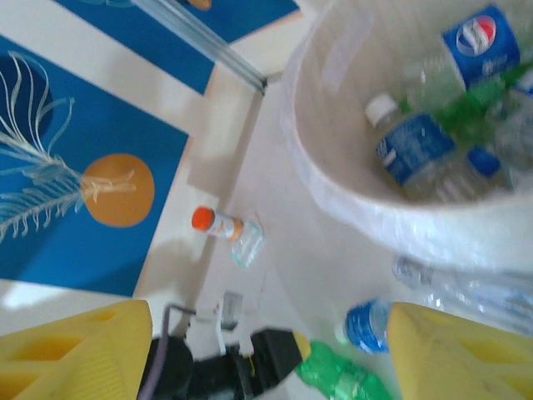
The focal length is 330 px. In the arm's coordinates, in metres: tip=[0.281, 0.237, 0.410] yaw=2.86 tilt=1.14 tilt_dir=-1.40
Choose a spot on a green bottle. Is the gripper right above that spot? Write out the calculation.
Green bottle: at (326, 371)
Spot straight below the gripper: (522, 361)
Gap right in the picture ≈ -0.213 m
Gap up in the picture ≈ -0.009 m
Picture right, in the arm's axes = (cos(yaw), sin(yaw)) = (cos(2.86), sin(2.86)) = (-0.961, 0.278)
Picture up, in the arm's axes = (-sin(yaw), cos(yaw)) = (-0.278, -0.961)
Move = gap right × picture right + gap up × picture up = -0.213 × (-0.961, 0.278) + (-0.009) × (-0.278, -0.961) = (0.207, -0.051) m
Goal = tip + move = (0.281, 0.237) + (0.207, -0.051) = (0.488, 0.186) m
Distance to move = √(0.207² + (-0.051)²) = 0.213 m
Lined up (within 0.02 m)? 0.213 ≥ 0.02, so no
